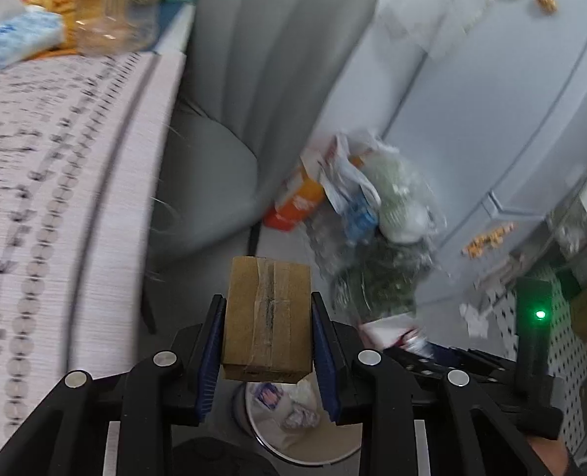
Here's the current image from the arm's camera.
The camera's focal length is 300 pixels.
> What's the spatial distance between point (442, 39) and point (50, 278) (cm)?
They're about 97.7 cm apart.
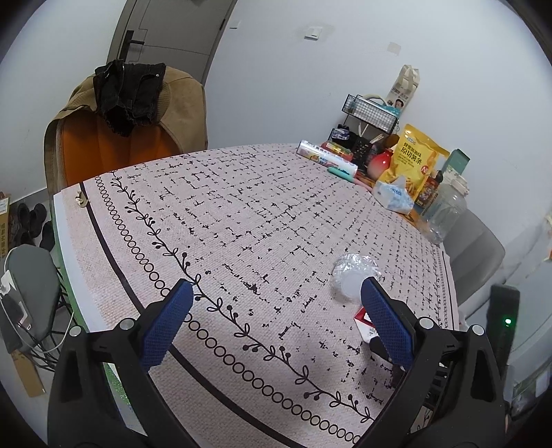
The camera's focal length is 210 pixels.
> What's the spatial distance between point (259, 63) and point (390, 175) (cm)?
They're about 114.7 cm apart.
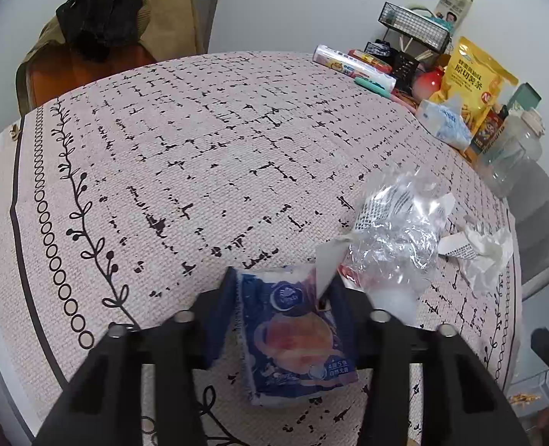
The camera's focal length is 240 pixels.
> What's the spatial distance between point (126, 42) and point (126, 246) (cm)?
They're about 58.0 cm apart.
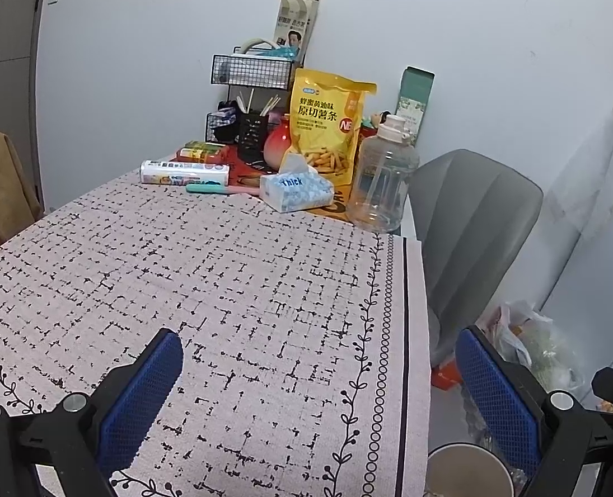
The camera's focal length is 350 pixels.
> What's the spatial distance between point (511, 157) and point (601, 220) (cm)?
They're about 38.5 cm apart.
